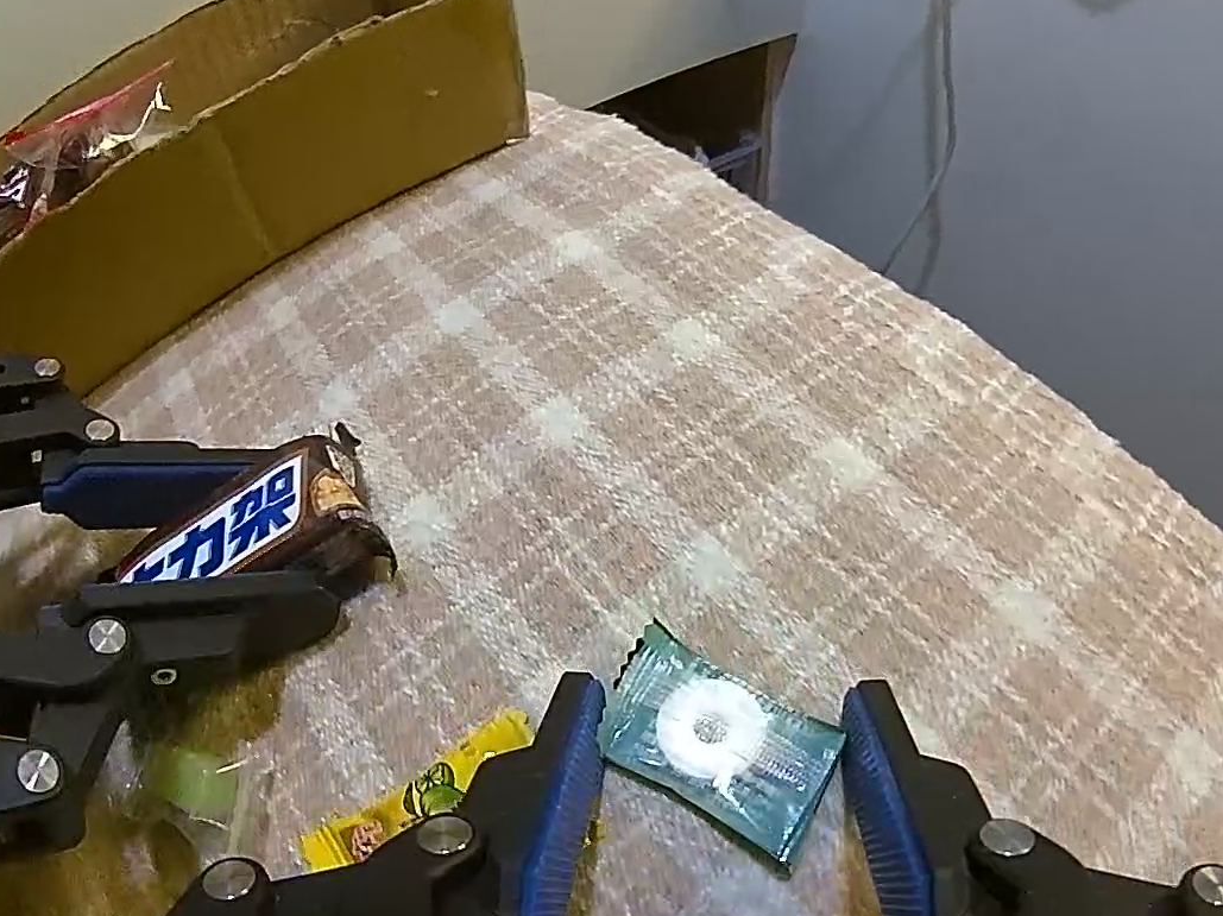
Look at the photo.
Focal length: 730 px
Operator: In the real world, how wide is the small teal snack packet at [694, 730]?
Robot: approx. 2.2 cm
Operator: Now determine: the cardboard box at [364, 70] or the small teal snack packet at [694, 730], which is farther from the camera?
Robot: the cardboard box
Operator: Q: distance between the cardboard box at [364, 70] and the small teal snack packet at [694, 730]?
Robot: approx. 19.6 cm
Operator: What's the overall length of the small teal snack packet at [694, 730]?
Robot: approx. 4.0 cm
